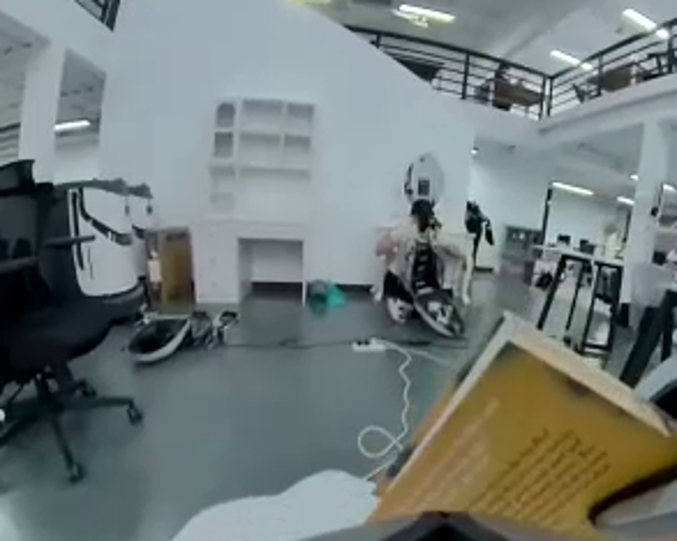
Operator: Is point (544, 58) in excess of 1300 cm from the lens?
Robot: No
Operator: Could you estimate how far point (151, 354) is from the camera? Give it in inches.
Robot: 74.5 in
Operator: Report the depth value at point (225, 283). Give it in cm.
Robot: 326.9 cm
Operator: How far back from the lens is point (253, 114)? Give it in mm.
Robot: 3428 mm
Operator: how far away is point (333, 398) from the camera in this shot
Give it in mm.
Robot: 1543 mm
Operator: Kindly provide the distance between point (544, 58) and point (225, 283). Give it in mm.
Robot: 8584 mm
